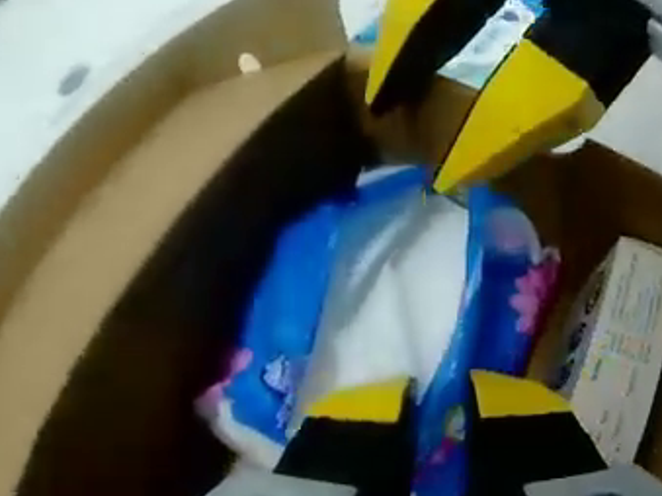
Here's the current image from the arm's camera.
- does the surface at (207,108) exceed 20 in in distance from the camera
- No
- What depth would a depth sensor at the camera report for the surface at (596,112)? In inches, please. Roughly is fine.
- About 3 in
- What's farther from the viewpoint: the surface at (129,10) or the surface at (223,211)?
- The surface at (129,10)
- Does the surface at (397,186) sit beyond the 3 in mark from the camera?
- Yes
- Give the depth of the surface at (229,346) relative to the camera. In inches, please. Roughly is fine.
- About 6 in
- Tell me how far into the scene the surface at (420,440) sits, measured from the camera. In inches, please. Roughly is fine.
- About 4 in
